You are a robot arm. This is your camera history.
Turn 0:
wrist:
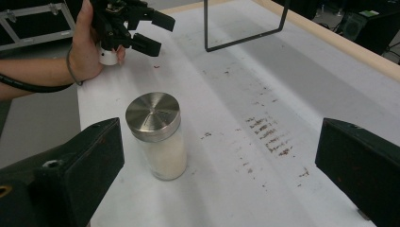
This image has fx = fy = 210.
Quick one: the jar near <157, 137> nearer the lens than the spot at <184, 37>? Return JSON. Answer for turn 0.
{"answer": true}
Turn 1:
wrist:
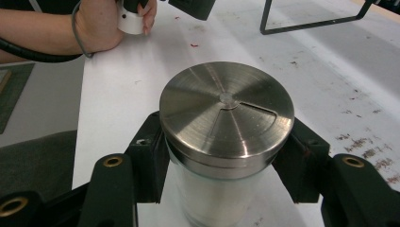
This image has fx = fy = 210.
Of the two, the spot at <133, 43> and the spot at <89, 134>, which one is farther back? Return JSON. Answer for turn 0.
{"answer": "spot at <133, 43>"}
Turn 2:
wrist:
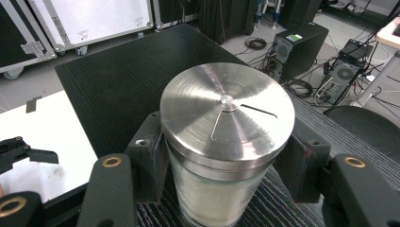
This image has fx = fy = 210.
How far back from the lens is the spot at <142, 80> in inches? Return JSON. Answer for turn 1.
{"answer_in": 9.5}
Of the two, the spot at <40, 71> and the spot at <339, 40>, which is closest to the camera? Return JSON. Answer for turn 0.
{"answer": "spot at <40, 71>"}
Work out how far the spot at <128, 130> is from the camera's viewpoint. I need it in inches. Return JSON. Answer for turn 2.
{"answer_in": 7.4}
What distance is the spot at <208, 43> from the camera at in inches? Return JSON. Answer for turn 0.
{"answer_in": 18.1}
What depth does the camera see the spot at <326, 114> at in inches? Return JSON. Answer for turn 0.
{"answer_in": 12.1}
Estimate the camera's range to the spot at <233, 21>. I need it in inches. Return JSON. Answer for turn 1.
{"answer_in": 13.7}
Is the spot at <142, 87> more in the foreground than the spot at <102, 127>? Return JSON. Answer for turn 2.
{"answer": false}
